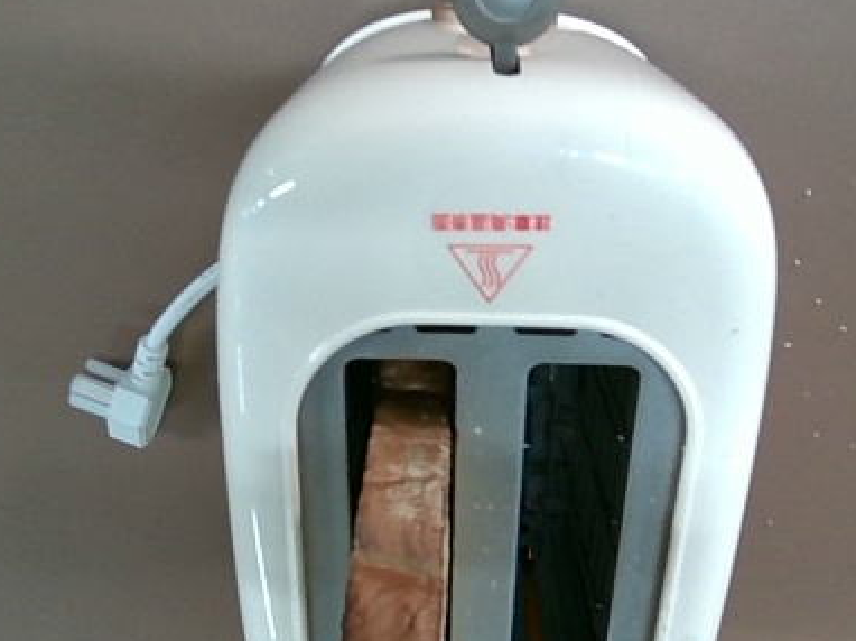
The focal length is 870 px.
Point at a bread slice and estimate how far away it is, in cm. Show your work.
Pixel: (397, 595)
Edges: (343, 621), (446, 626)
Apparent size = √((446 - 343)² + (626 - 621)²) = 103 px
Real size ≈ 1.9 cm
Depth = focal length × real size / apparent size = 870 × 1.9 / 103 = 16.0 cm
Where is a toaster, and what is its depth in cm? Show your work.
Pixel: (491, 258)
Edges: (220, 384), (765, 384)
Apparent size = 765 - 220 = 545 px
Real size ≈ 12.3 cm
Depth = focal length × real size / apparent size = 870 × 12.3 / 545 = 19.6 cm
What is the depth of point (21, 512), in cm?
40.8
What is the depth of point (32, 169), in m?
0.338
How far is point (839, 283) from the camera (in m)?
0.352
